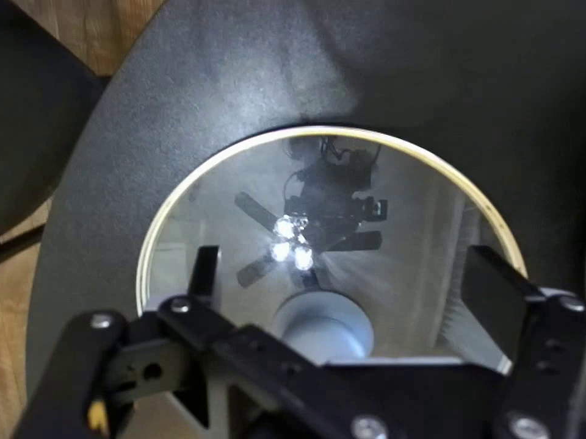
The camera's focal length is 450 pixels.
Along the viewing direction, how far away is the knob near <321, 327>?
(a) 5.1 in
(b) 43.7 in
(c) 10.4 in
(d) 21.3 in
Answer:
c
Going by depth from the camera, is pixel <558, 111> the nearer one relative to pixel <334, 405>?
(a) Yes
(b) No
Answer:
b
Of pixel <293, 67> and pixel <522, 300>, which has the smaller depth?
(a) pixel <293, 67>
(b) pixel <522, 300>
Answer:
b
Estimate the distance between the camera and pixel <566, 333>.
(a) 7.5 in
(b) 4.0 in
Answer:
b
